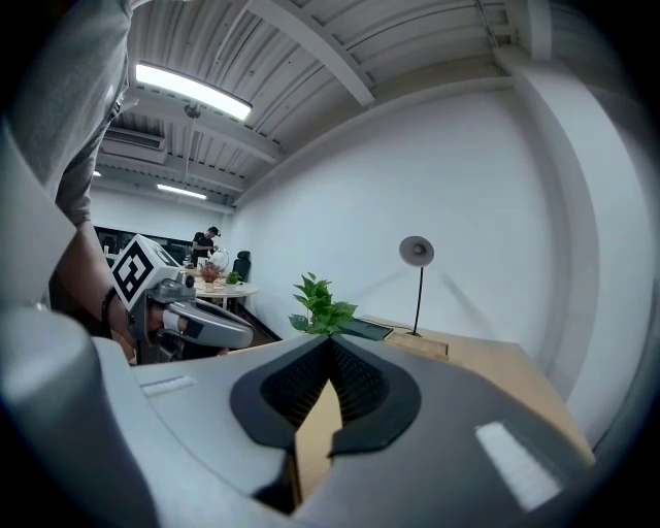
A string stretched from the surface at (237, 160) to the surface at (409, 274) would measure 347.5 centimetres.
Along the camera's viewing axis, the surface at (409, 274) is 93.6 centimetres out.
The distance from the camera to the surface at (446, 228) is 81.1 centimetres.
Along the camera's viewing axis, the surface at (237, 160) is 249.5 centimetres out.
A straight line from the surface at (447, 215) to the surface at (204, 270) would be 176.6 centimetres long.
